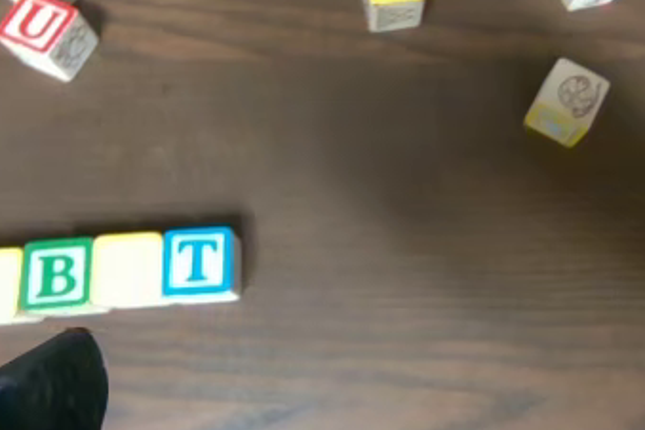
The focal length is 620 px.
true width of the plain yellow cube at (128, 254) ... 30 millimeters
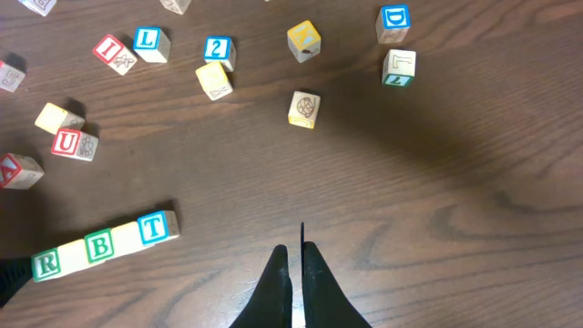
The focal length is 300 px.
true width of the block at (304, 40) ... 36 millimeters
